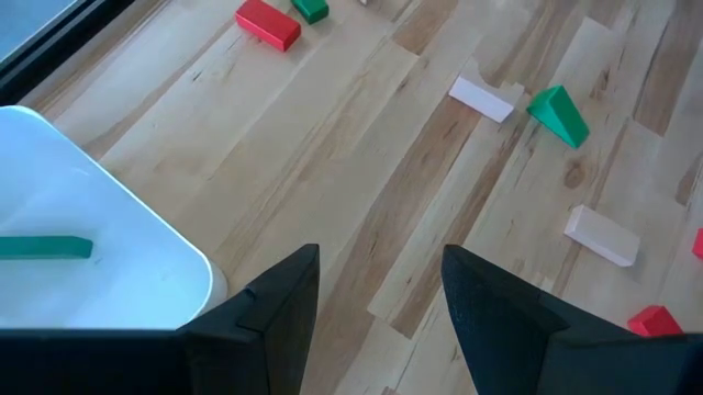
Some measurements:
Only counting the approach direction, the plain wooden block near (591, 229) is forward of the fingertip plane by 19.7cm.
To bring the tool in line with the plain wooden block near (591, 229), nudge it right.
I need to move sideways to line up with the green block near (553, 109), and the move is 18.6cm to the right.
Along the tool axis, the green block near (553, 109) sits beyond the tool tip by 26.3cm.
